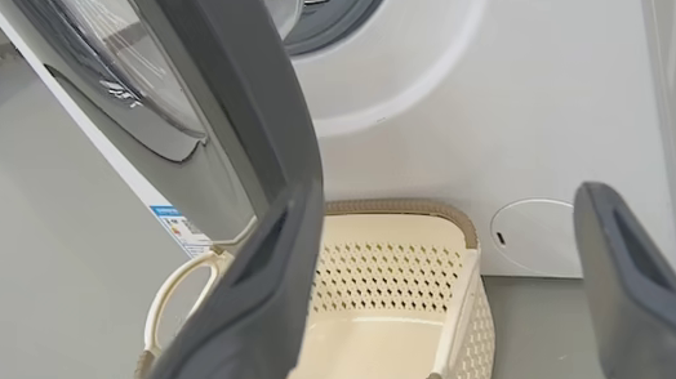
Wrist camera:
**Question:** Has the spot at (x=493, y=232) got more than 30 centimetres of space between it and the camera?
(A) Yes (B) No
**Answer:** A

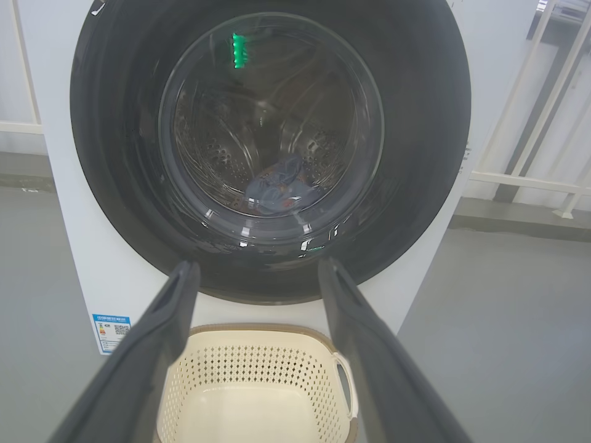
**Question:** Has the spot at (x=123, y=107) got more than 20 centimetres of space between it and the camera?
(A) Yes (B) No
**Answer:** A

